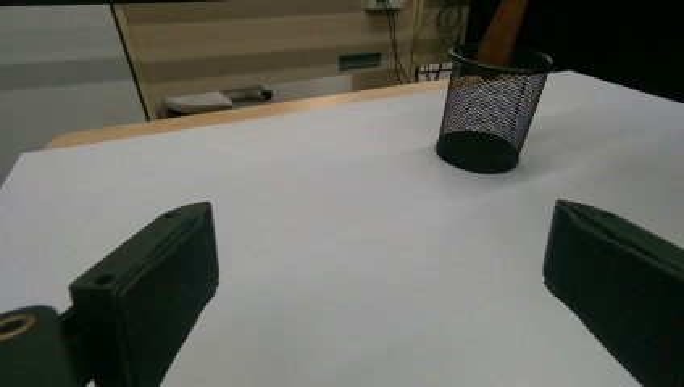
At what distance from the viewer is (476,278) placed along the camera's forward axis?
22.3 cm

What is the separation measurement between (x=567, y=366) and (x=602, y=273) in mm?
136

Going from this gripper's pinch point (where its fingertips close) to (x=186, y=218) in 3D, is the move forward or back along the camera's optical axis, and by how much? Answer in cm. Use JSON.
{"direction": "back", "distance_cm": 3.4}

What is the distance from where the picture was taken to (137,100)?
124.1 cm

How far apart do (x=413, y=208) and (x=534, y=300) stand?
4.21 inches

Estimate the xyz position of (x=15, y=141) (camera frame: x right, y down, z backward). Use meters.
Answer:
(-1.060, -0.171, -1.127)

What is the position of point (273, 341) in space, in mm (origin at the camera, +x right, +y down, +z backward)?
(-37, 78, -185)

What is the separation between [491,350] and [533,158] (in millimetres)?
238

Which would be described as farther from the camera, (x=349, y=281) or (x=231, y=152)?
(x=231, y=152)

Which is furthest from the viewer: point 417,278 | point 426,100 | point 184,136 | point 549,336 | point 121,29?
point 121,29

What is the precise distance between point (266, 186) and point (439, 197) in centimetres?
14.8

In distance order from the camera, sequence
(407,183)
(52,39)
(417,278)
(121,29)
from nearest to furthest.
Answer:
(417,278)
(407,183)
(52,39)
(121,29)

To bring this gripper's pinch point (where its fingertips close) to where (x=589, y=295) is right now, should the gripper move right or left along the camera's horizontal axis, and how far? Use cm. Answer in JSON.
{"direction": "right", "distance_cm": 4.5}

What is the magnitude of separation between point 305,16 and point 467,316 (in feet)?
4.644

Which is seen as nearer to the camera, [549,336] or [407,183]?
[549,336]

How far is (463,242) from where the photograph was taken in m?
0.250

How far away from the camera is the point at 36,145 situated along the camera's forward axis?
116.0 centimetres

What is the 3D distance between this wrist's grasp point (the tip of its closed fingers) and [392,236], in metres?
0.146

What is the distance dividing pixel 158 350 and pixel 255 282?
0.154 metres

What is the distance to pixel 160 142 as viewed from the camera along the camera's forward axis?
370mm

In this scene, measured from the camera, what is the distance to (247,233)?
0.256m

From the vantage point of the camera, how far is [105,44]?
1.117 m

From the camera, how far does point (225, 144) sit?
37.1 centimetres

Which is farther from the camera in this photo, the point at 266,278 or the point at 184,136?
the point at 184,136

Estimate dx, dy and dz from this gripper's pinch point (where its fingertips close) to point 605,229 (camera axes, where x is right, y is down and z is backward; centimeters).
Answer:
(4.6, 0.0, 4.0)

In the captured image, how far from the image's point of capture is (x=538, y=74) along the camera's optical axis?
282 millimetres

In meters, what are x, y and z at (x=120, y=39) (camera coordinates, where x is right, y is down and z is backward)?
(-0.724, -0.503, -1.131)
